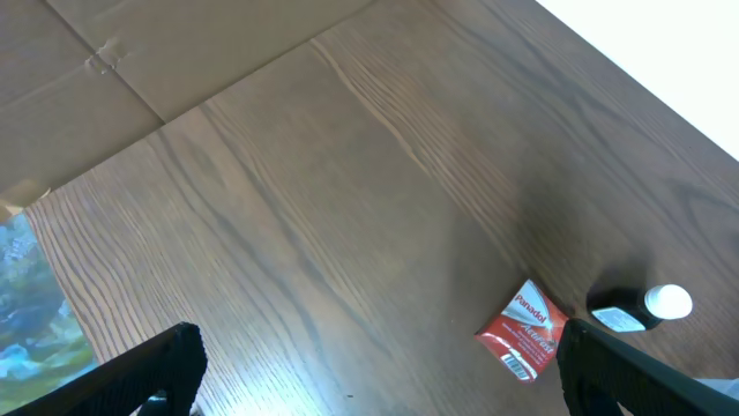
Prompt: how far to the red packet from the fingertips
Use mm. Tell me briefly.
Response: approx 357 millimeters

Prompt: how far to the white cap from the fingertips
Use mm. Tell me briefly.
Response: approx 367 millimeters

